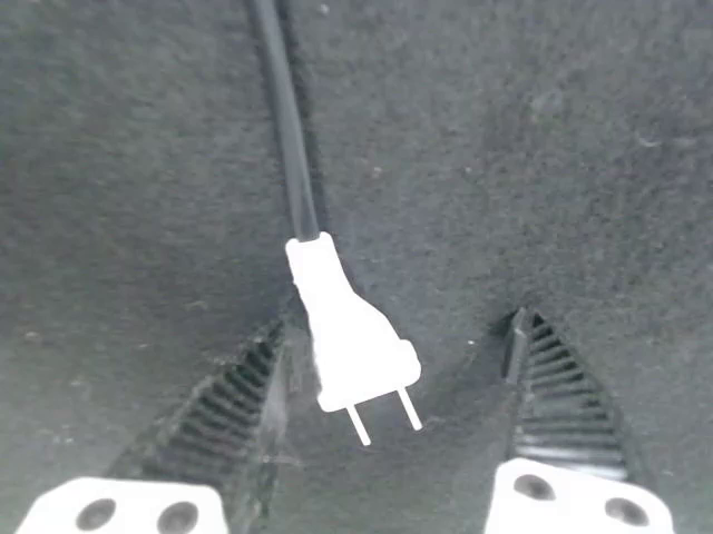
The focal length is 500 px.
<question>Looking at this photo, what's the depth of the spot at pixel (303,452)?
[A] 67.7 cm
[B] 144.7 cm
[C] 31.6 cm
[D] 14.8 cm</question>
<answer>[D]</answer>
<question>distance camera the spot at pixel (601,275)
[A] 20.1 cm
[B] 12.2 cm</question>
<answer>[B]</answer>
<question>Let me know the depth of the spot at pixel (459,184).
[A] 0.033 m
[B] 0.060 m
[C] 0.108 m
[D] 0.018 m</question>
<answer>[C]</answer>
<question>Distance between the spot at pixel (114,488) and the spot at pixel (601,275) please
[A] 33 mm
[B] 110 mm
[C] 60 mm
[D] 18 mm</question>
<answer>[B]</answer>
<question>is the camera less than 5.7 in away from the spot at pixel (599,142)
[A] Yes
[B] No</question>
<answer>[A]</answer>
